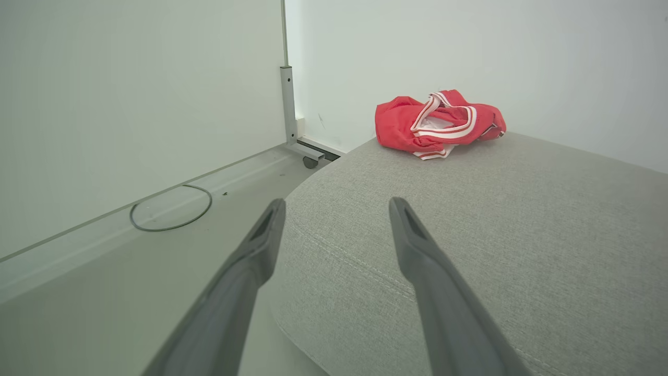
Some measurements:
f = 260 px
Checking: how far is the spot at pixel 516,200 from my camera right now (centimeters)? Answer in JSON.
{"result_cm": 30.2}
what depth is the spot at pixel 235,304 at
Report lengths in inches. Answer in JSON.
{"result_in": 2.6}
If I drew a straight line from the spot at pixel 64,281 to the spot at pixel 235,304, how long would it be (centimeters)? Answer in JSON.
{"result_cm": 82.8}
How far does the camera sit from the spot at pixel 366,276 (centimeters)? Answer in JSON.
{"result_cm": 26.8}
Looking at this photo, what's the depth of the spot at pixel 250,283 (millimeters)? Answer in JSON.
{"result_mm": 77}
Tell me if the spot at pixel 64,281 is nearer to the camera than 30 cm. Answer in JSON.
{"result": false}
